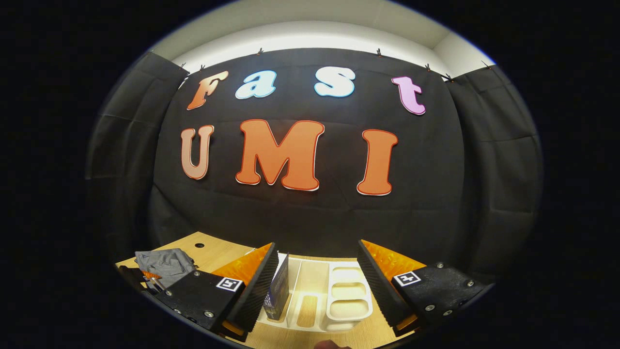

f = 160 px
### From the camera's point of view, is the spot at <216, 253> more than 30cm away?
yes

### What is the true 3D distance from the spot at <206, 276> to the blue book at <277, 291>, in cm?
25.9cm

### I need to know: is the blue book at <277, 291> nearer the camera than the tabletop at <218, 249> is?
yes

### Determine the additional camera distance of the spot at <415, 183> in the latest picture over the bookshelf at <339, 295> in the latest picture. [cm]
28.4cm

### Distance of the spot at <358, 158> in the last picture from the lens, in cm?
55.6cm

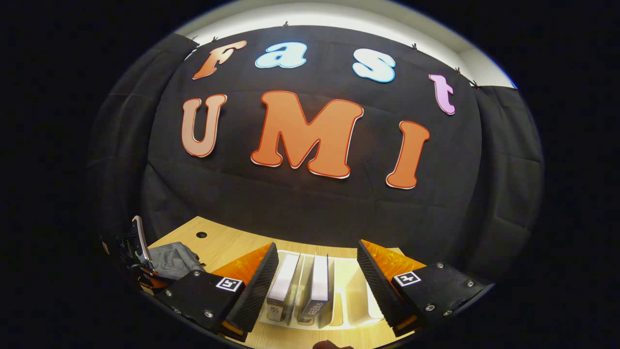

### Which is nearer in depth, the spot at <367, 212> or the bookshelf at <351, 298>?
the bookshelf at <351, 298>

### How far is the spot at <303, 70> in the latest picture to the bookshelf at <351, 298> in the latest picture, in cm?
83.8cm

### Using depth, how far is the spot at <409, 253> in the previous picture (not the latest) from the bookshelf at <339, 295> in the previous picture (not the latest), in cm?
55.2cm

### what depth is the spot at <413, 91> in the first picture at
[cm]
49.2cm

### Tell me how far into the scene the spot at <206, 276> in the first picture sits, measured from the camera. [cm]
6.7cm

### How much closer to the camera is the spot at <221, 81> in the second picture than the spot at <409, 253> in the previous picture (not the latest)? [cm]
16.7cm

